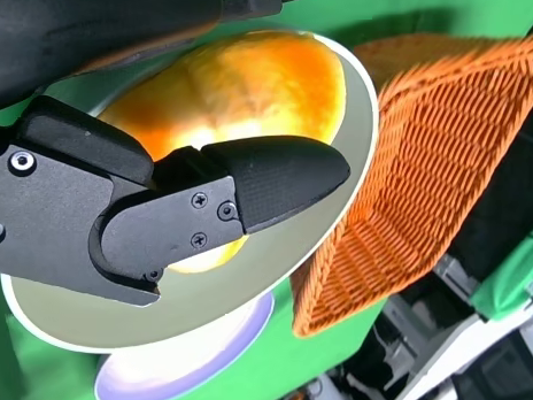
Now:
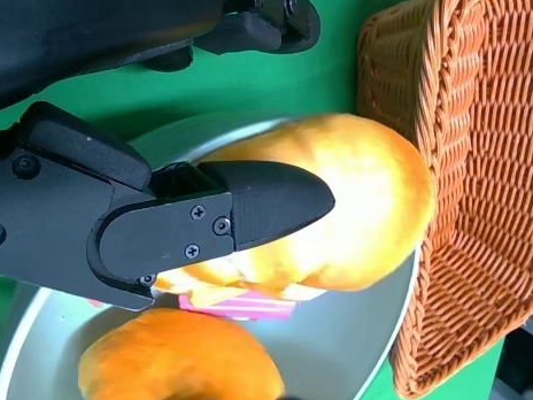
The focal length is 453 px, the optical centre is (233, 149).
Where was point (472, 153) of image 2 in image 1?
[398, 157]
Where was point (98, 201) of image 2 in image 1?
moved
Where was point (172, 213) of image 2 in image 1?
moved
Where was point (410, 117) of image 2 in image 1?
hidden
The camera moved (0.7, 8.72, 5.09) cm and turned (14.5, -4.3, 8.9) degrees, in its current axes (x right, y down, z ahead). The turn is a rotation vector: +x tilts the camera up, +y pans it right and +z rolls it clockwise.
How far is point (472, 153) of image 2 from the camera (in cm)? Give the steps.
Same point in image 1: (398, 157)
Lens distortion: small
With the camera's turn undone = (398, 157) rotated by (-14.5, 4.3, -8.9) degrees = (452, 246)
Parallax in y = 246 - 153 = 93 px
Pixels from centre = 246 - 149 = 97 px
Depth = (focal length * move down - pixels from centre * move ahead) / parallax = (453 * 8.72 - 97 * 5.09) / 93 = (3950.16 - 493.73) / 93 = 3456.43 / 93 = 37.2 cm
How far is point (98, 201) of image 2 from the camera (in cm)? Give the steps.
Same point in image 1: it moved, so can't triangulate
Depth by eye: about 10.4 cm
